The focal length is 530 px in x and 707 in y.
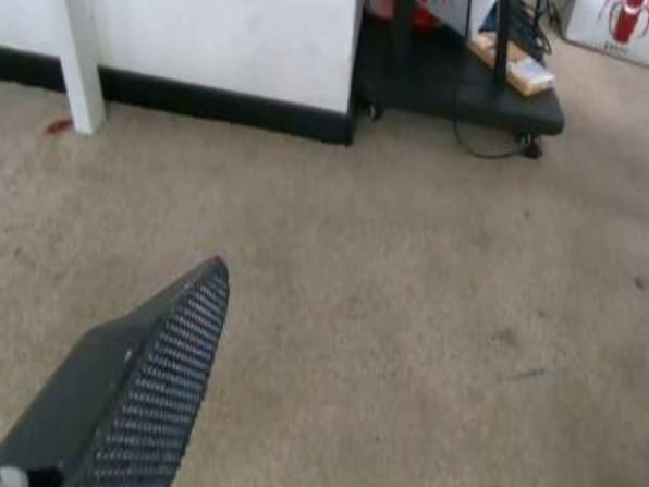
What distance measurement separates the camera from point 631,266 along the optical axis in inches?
32.03

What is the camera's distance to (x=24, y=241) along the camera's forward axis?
74.9 cm

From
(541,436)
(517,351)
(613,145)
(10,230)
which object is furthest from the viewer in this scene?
(613,145)

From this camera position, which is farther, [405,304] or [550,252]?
[550,252]

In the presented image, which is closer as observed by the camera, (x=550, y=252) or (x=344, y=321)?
(x=344, y=321)

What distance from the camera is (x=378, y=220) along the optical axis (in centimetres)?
83.1

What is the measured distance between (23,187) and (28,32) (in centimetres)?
24.2

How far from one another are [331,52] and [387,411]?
466 mm

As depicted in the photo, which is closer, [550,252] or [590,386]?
[590,386]

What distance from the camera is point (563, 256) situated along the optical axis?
81.4 cm

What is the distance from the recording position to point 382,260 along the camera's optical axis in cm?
77.6

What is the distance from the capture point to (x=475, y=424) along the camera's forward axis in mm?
614

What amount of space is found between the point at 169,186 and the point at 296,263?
0.228m

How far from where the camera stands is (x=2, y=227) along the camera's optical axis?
0.763 meters

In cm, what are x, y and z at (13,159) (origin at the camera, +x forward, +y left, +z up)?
(85.1, 45.7, 9.5)

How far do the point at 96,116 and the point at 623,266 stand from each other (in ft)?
2.913

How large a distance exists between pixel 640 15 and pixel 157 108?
118.8 cm

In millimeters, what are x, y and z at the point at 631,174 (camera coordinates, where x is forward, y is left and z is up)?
(986, -625, 103)

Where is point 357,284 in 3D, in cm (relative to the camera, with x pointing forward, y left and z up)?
(74.1, -5.1, -4.4)

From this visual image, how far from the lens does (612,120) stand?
1118 millimetres

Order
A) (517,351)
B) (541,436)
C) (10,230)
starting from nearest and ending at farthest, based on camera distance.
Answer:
(541,436) → (517,351) → (10,230)

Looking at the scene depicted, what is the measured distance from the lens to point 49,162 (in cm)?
85.1

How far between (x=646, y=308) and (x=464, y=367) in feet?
1.095
